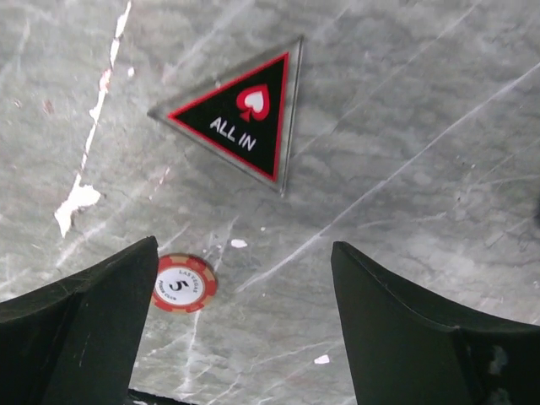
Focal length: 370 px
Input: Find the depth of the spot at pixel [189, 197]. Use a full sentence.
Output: Measured from the camera, the spot at pixel [189, 197] is 179 millimeters away.
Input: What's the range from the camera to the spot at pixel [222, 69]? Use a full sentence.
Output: The camera sees the spot at pixel [222, 69] at a depth of 153 millimeters.
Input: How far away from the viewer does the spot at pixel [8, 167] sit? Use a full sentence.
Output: Measured from the camera, the spot at pixel [8, 167] is 164 millimeters away.
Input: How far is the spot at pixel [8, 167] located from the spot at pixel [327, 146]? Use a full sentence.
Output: Measured in 3D, the distance from the spot at pixel [8, 167] to the spot at pixel [327, 146] is 149 millimeters.
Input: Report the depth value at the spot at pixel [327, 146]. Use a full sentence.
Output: The spot at pixel [327, 146] has a depth from the camera of 173 millimeters.
